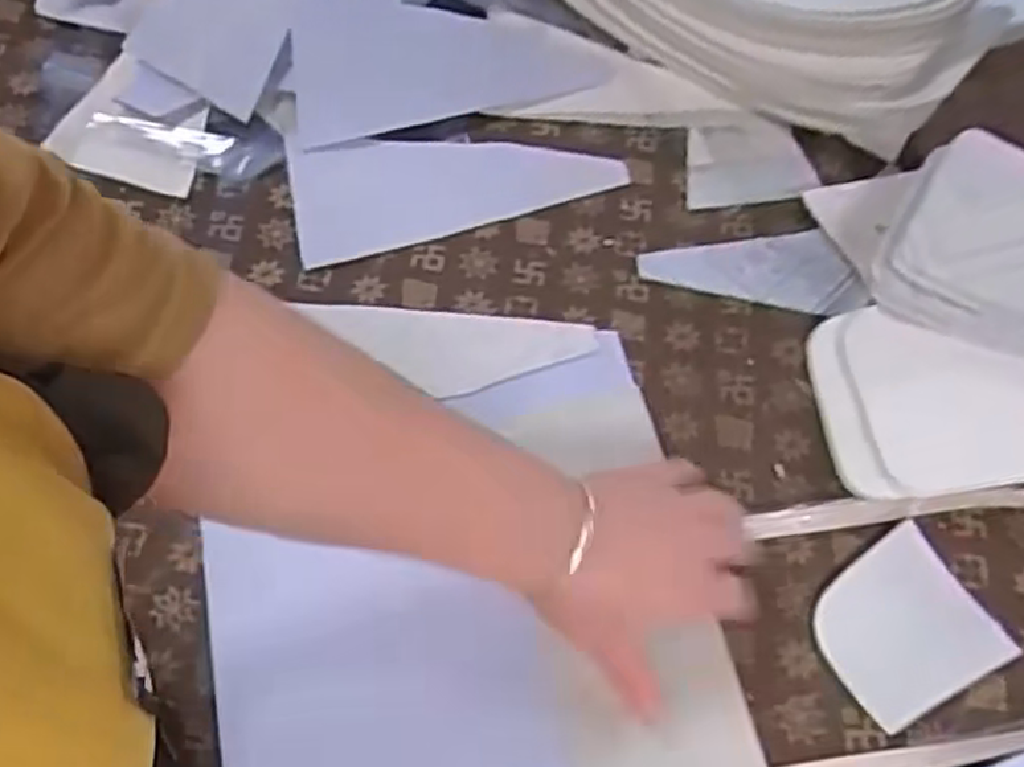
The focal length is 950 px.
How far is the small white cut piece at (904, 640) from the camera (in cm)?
51.6
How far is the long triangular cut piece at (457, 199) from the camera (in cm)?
65.3
